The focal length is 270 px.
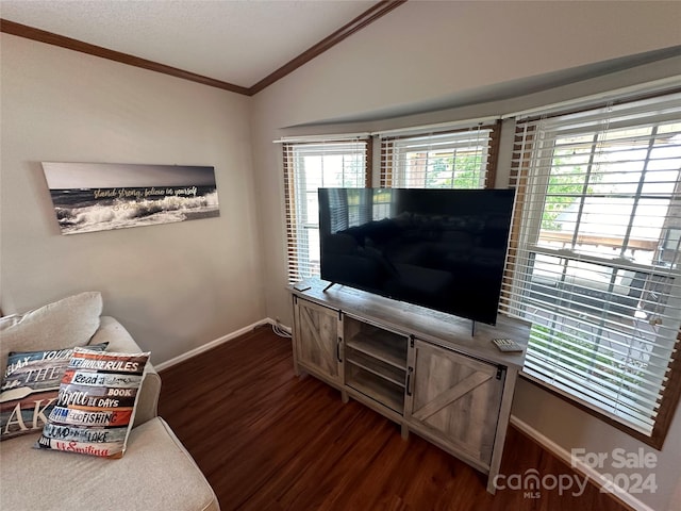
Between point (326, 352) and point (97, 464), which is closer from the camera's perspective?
point (97, 464)

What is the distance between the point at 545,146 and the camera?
5.08ft

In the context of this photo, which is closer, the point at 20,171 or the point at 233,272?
the point at 20,171

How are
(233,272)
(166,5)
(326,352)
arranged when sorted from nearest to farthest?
(166,5)
(326,352)
(233,272)

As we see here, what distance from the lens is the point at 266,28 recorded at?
5.68 feet

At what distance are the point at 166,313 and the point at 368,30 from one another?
8.86 ft

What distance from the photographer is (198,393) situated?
7.23 ft

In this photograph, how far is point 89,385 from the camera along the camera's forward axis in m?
1.25

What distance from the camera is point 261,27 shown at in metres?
1.72

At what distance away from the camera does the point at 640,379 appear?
1343 millimetres

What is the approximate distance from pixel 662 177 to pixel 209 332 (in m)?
3.39

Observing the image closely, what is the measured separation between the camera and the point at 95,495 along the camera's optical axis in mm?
1021

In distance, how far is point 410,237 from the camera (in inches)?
66.8

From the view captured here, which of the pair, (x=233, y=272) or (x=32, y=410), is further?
(x=233, y=272)

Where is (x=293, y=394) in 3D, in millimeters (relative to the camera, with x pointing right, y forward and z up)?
(-380, 2184, -1115)

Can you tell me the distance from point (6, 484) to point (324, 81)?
266cm

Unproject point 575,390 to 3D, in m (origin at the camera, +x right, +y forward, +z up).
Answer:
(1.35, 1.57, -0.78)

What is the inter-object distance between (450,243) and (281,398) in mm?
1727

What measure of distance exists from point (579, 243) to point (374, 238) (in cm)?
114

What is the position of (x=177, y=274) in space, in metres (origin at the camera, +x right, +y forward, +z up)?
(-1.48, 2.47, -0.17)

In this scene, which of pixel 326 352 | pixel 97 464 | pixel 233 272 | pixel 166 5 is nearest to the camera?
pixel 97 464

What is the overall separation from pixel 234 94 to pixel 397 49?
1.71 m

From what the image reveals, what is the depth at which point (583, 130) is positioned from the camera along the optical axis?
140 centimetres
